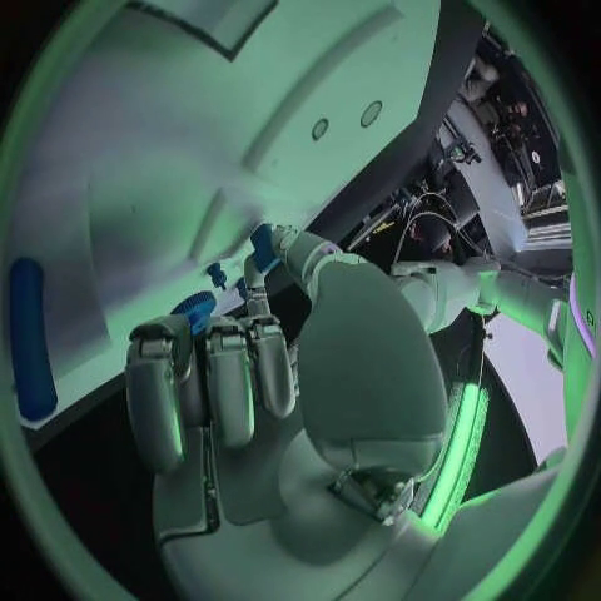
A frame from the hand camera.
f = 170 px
Need depth of the point at (202, 242) from the camera. A rough figure will do.
Answer:
10 centimetres.
Quick check: how far is the point at (189, 291) from the point at (337, 124)? A rough figure will do.
Answer:
That's roughly 17 centimetres.
Does the camera see the point at (189, 291) at a greater distance than the point at (326, 117)? Write 1 for yes and 0 for no.
Answer:
1
camera to the point at (288, 122) distance pls
A rough figure will do.
Answer:
It's roughly 7 centimetres from the lens.
Check whether the distance from the camera to the point at (406, 269) is below 10 centimetres. Write 1 for yes and 0 for no.
Answer:
0
Find the distance between the point at (337, 124) and the camera. A rough figure will do.
Answer:
It's roughly 9 centimetres from the lens.
Depth estimate for the point at (317, 112), please. A rough figure will do.
Answer:
Its depth is about 7 centimetres.
